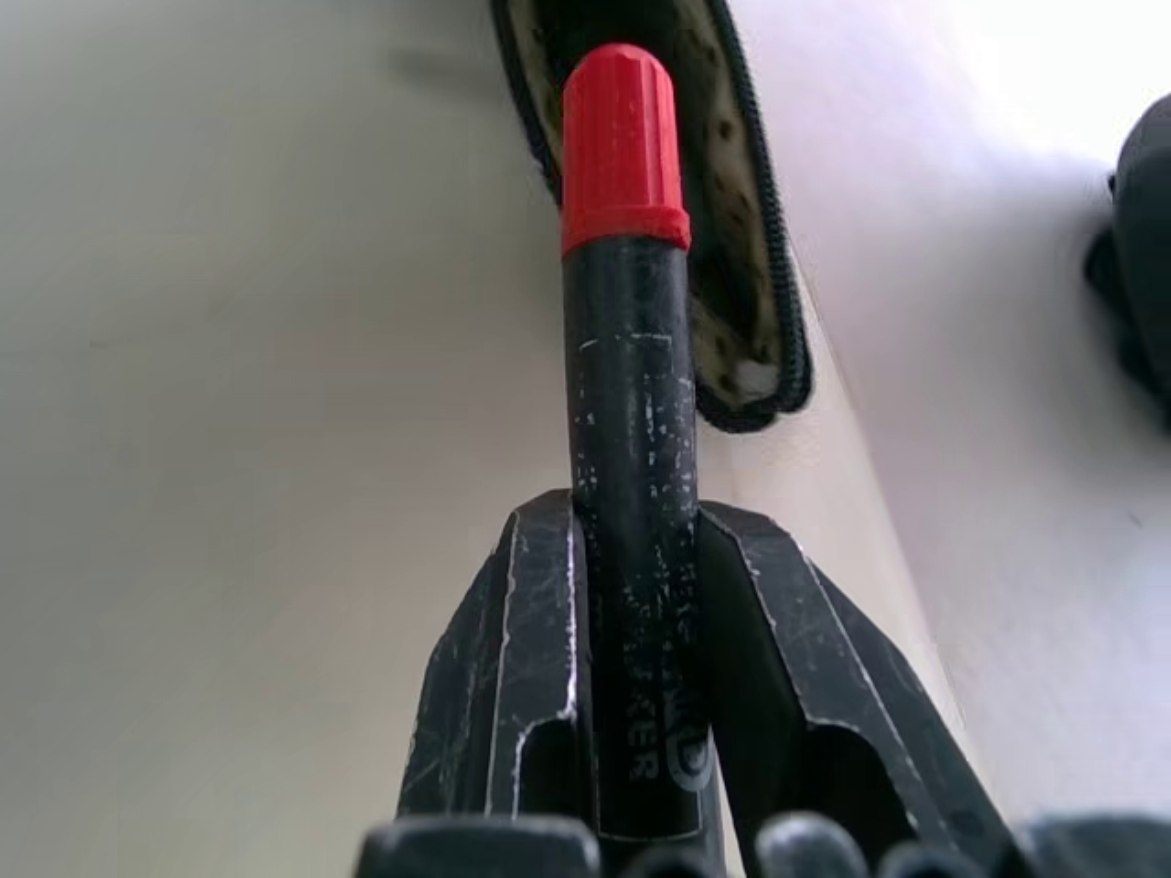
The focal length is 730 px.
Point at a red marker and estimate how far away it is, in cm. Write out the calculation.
Position in the image: (626, 366)
Edge pixels: (619, 44), (647, 841)
Size in the image = √((647 - 619)² + (841 - 44)²) = 797 px
True size ≈ 9.9 cm
Distance from the camera = focal length × true size / size in the image = 730 × 9.9 / 797 = 9.1 cm
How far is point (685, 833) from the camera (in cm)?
7.8
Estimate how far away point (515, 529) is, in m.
0.084
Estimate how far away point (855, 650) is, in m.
0.063
